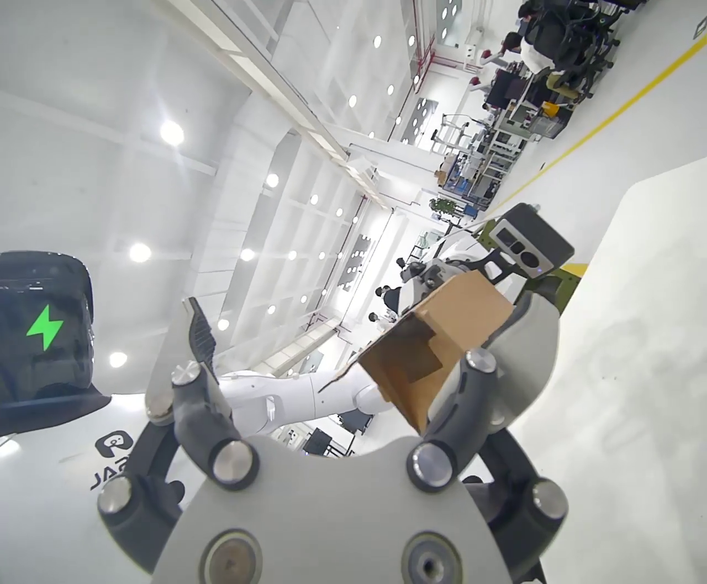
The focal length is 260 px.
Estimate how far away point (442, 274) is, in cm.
27.8
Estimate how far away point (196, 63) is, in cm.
324.4
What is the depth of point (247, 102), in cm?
405.7
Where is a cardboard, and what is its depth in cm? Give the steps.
Location: (411, 361)
Opposite edges: (385, 399), (495, 289)
Apparent size = sqrt((495 - 385)^2 + (399 - 289)^2) = 156 px
True size ≈ 13.3 cm
Depth = focal length * true size / apparent size = 260 * 13.3 / 156 = 22.2 cm
